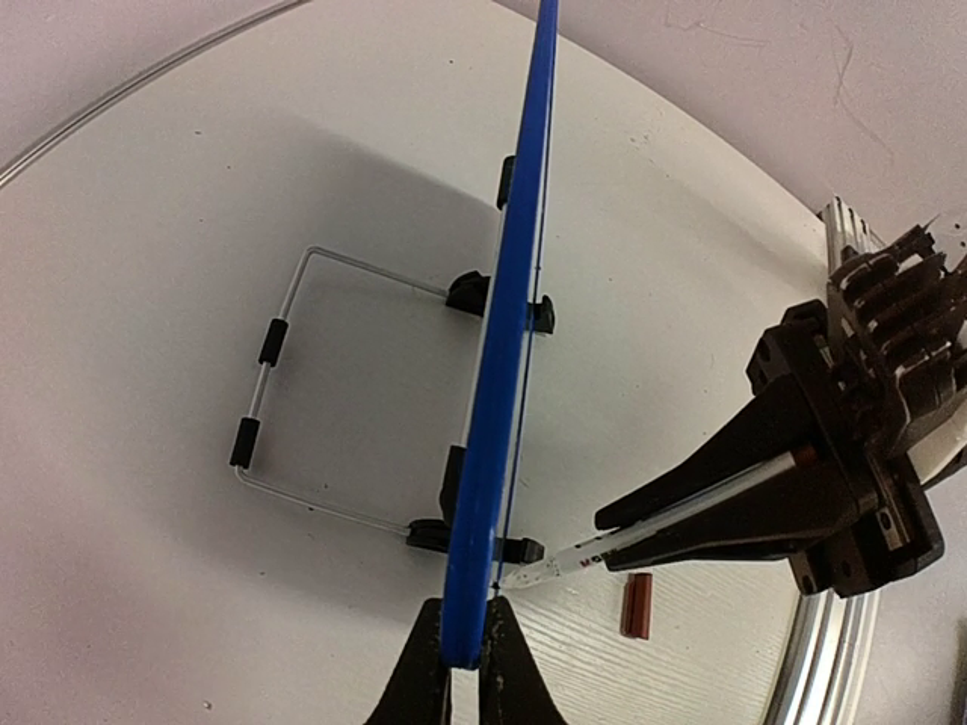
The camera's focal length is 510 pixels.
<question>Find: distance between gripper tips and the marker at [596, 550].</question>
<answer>8.5 centimeters</answer>
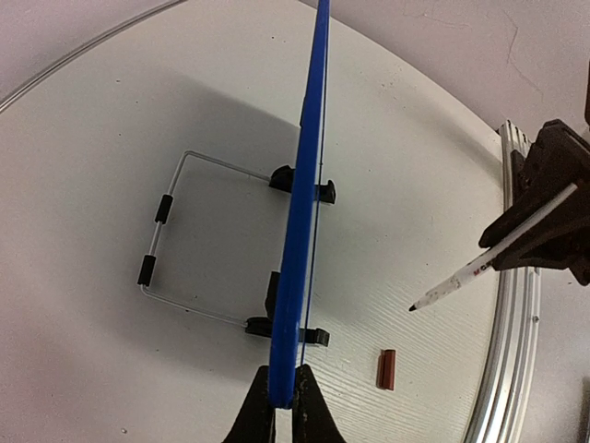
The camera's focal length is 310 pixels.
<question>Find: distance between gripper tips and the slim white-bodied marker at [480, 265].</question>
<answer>11.7 centimeters</answer>
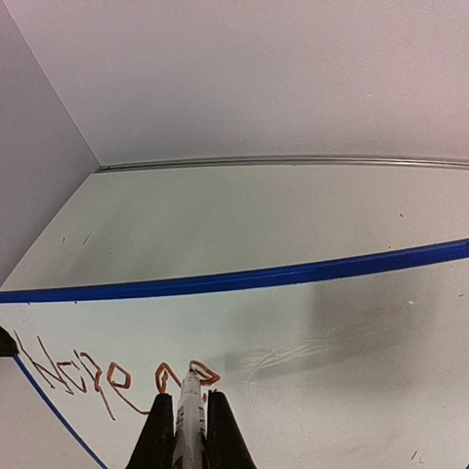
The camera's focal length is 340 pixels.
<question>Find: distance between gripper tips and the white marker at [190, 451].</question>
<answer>2.8 centimeters</answer>
